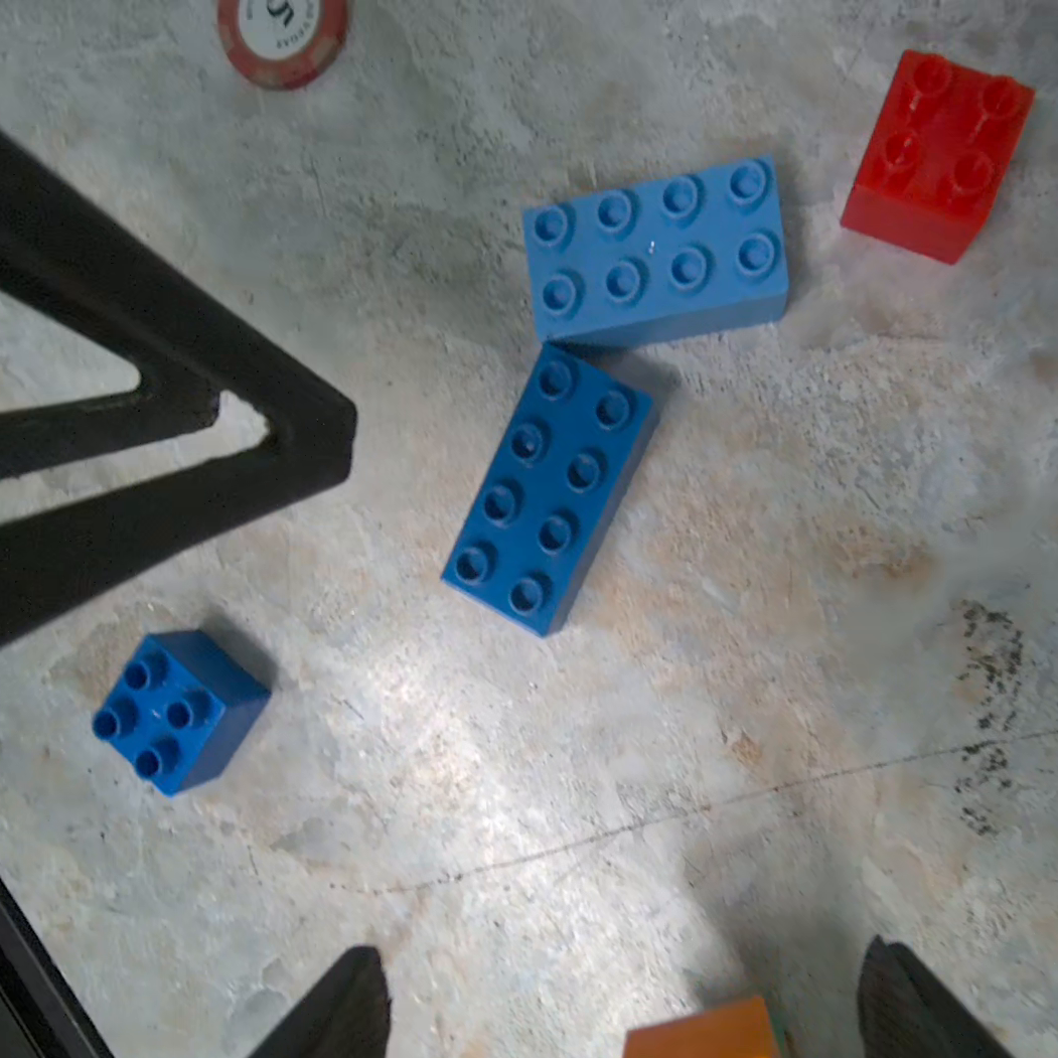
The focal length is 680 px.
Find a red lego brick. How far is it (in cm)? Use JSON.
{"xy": [949, 123], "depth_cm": 15.9}
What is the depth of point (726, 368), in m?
0.19
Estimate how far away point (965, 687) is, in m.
0.18
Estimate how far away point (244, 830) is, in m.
0.21
